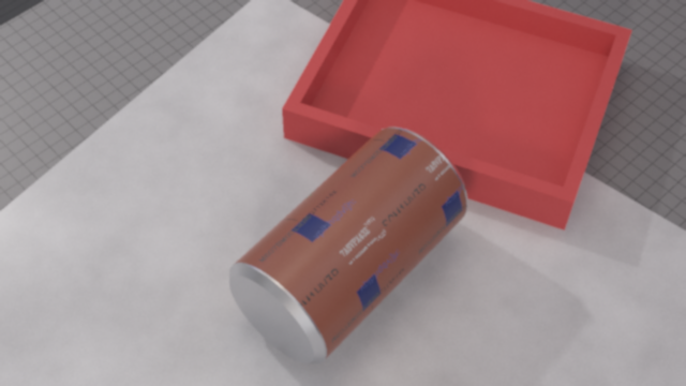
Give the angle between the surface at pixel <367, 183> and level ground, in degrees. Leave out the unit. 6
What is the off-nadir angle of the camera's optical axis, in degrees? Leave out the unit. 35
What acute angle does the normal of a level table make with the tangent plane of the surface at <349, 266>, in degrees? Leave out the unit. 54
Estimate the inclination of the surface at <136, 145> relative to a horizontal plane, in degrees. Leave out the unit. 0
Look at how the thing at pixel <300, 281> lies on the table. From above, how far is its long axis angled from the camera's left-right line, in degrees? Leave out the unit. 49
